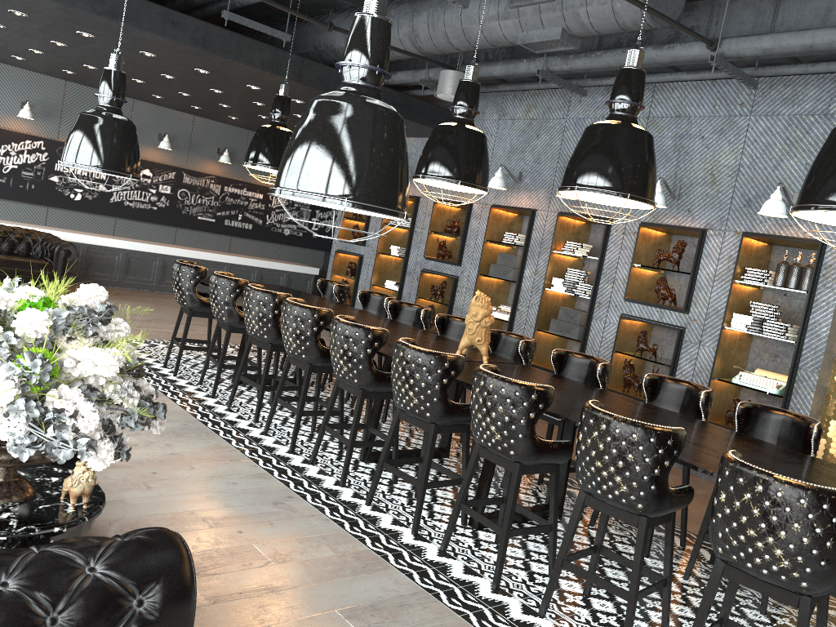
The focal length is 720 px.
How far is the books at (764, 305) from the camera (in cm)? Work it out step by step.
Endpoints: (749, 304), (779, 306)
Real span ≈ 28.4 cm
Apparent span = √((779 − 749)² + (306 − 304)²) = 30 px
Distance from the camera = focal length × real span / apparent span = 720 × 28.4 / 30 = 681.6 cm
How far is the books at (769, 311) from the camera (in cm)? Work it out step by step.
Endpoints: (749, 311), (781, 314)
Real span ≈ 29.8 cm
Apparent span = √((781 − 749)² + (314 − 311)²) = 32 px
Distance from the camera = focal length × real span / apparent span = 720 × 29.8 / 32 = 670.5 cm
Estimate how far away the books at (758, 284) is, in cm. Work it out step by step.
Endpoints: (739, 282), (774, 285)
Real span ≈ 32.5 cm
Apparent span = √((774 − 739)² + (285 − 282)²) = 35 px
Distance from the camera = focal length × real span / apparent span = 720 × 32.5 / 35 = 668.6 cm
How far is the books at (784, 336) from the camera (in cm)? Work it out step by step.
Endpoints: (764, 334), (798, 330)
Real span ≈ 31.3 cm
Apparent span = √((798 − 764)² + (334 − 330)²) = 34 px
Distance from the camera = focal length × real span / apparent span = 720 × 31.3 / 34 = 662.8 cm
